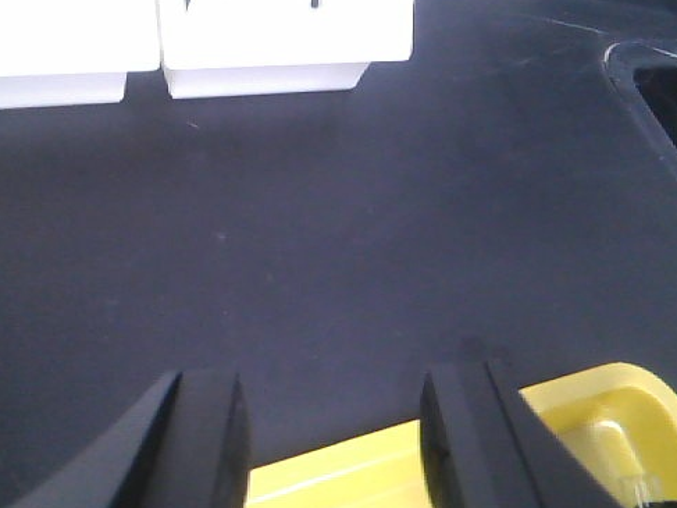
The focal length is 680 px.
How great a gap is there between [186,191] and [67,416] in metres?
0.144

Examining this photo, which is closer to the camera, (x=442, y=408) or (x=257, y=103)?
(x=442, y=408)

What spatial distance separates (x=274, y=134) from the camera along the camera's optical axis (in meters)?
0.447

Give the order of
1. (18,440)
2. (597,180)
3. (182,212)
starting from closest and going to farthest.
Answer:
(18,440) → (182,212) → (597,180)

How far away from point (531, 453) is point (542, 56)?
541 mm

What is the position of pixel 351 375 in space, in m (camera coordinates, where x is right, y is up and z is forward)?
(0.007, -0.066, 0.376)

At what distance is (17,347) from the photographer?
33.4 centimetres

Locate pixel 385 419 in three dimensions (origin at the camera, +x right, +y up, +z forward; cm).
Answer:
(2.6, -8.9, 36.8)

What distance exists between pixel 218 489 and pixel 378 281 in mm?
325

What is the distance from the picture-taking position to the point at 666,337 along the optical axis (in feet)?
1.500

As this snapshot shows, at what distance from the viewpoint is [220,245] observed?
1.293 ft

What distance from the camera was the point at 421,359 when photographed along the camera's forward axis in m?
0.393

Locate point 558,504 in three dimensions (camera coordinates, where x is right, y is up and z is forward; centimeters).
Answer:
(2.5, -2.8, 7.8)

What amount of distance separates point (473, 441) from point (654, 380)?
34.4 cm

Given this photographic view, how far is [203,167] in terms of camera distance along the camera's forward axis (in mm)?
417

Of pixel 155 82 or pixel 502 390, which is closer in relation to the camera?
pixel 502 390

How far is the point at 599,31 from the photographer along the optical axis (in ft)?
2.015

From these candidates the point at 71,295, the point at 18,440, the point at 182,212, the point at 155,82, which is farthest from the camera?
the point at 155,82

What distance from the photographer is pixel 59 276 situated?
1.173 ft

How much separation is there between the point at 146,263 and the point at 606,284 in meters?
0.300

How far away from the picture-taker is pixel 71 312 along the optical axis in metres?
0.350

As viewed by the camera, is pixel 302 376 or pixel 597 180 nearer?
pixel 302 376

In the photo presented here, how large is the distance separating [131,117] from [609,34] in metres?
0.434
